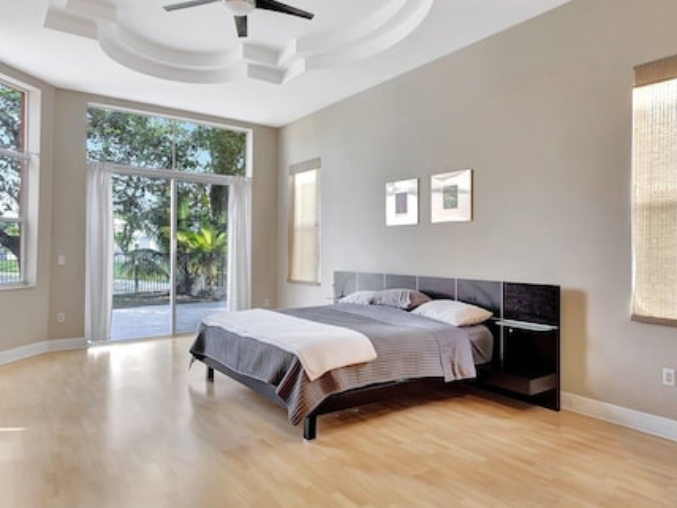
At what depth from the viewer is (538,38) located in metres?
3.83

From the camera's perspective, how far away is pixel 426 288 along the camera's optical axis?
4792 mm

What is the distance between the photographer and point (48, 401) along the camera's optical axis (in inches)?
145

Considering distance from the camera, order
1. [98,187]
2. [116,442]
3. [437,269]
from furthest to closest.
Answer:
[98,187]
[437,269]
[116,442]

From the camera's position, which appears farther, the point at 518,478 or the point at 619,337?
the point at 619,337

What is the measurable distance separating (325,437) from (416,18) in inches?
132

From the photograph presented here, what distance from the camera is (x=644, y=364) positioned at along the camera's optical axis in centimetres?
327

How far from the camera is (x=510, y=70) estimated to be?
4048 millimetres

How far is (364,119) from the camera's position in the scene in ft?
18.5

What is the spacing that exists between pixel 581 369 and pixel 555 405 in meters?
0.34

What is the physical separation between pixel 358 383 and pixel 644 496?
1.62 m

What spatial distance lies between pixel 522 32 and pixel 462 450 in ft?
10.7

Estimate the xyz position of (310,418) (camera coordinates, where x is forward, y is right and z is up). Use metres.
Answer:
(3.02, -0.18, -1.03)

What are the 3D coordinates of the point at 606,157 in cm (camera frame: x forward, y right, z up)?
(343, 190, 69)

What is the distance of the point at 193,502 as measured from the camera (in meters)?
2.27

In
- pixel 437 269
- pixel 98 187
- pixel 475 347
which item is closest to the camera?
pixel 475 347

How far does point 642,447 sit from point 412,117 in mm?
3458

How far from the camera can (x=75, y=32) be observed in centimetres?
400

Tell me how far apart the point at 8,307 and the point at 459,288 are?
4.64 meters

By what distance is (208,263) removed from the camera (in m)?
6.73

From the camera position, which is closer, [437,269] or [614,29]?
[614,29]

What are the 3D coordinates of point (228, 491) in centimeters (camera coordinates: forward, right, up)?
(238, -55, -118)
